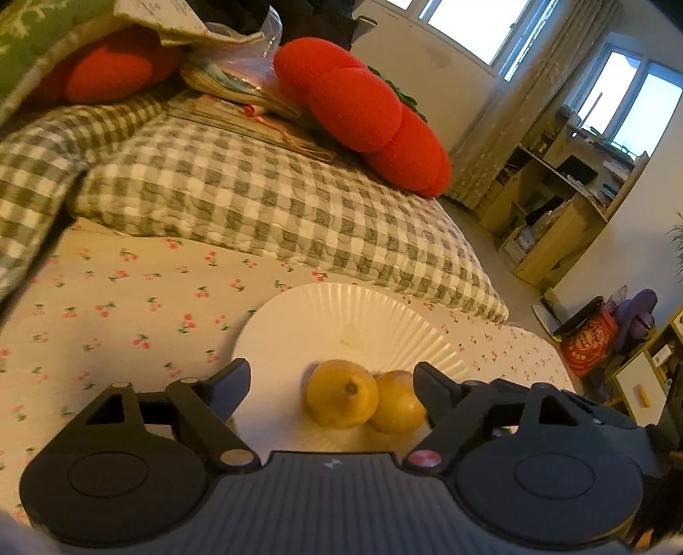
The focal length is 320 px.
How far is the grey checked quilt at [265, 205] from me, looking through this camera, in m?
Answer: Approximately 0.302 m.
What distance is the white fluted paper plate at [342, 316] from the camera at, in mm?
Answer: Approximately 269 mm.
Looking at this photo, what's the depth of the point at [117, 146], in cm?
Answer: Approximately 31.1 cm.
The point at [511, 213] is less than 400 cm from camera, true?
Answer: Yes.
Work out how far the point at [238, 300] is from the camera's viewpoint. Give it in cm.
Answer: Approximately 26.8 cm.
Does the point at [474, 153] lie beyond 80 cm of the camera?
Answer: Yes.
